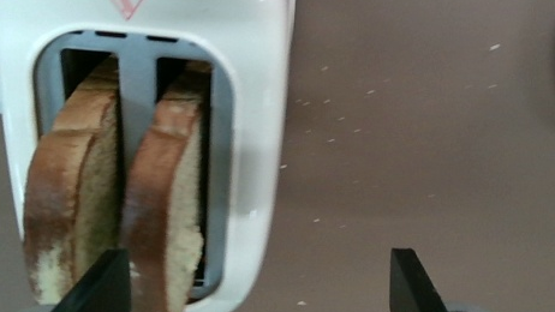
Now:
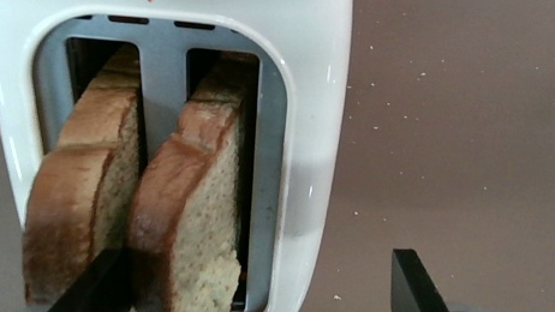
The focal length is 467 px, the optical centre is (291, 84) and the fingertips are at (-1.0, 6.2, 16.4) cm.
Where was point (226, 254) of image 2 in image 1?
[191, 228]
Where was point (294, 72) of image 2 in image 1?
[240, 76]
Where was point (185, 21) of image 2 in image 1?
[155, 35]
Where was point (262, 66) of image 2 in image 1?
[215, 71]
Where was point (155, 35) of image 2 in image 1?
[131, 46]
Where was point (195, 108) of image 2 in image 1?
[167, 105]
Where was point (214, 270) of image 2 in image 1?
[184, 237]
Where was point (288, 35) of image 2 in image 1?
[235, 47]
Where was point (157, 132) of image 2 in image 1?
[132, 125]
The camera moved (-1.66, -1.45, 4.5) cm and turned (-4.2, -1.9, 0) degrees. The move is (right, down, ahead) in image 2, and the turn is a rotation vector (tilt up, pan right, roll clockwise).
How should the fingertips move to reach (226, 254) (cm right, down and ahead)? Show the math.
In image 1: (191, 228)
Lens distortion: small
Corrected for the turn = (191, 228) rotated by (4.2, 1.9, 0) degrees = (209, 190)
Disparity in y = 190 − 254 = -64 px
Pixels from centre = 190 − 84 = 106 px
Depth = (focal length × move down − pixels from centre × move ahead) / disparity = (467 × (-1.45) − 106 × 4.5) / (-64) = (-677.15 − 477) / (-64) = -1154.15 / (-64) = 18.0 cm
Right of the camera = (x − centre x) × depth / focal length = (226 − 291) × 18.0 / 467 = -2.5 cm
Down from the camera = (y − centre y) × depth / focal length = (254 − 84) × 18.0 / 467 = 6.6 cm
Offset = (right, down, depth) − fingertips = (-2.5, 6.6, 18.0) − (-1.0, 6.2, 16.4) = (-1.5, 0.4, 1.6) cm
Between the fingers? no
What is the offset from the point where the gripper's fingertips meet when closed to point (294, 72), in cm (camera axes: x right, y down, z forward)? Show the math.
In image 1: (240, 76)
Lens distortion: small
Corrected for the turn = (240, 76) rotated by (4.2, 1.9, 0) degrees = (255, 42)
Disparity in x = 255 − 294 = -39 px
Pixels from centre = 255 − 291 = -36 px
Depth = (focal length × move right − pixels from centre × move ahead) / disparity = (467 × (-1.66) − (-36) × 4.5) / (-39) = (-775.22 − (-162)) / (-39) = -613.22 / (-39) = 15.7 cm
Right of the camera = (x − centre x) × depth / focal length = (294 − 291) × 15.7 / 467 = 0.1 cm
Down from the camera = (y − centre y) × depth / focal length = (72 − 84) × 15.7 / 467 = -0.4 cm
Offset = (right, down, depth) − fingertips = (0.1, -0.4, 15.7) − (-1.0, 6.2, 16.4) = (1.1, -6.6, -0.7) cm
Between the fingers? no
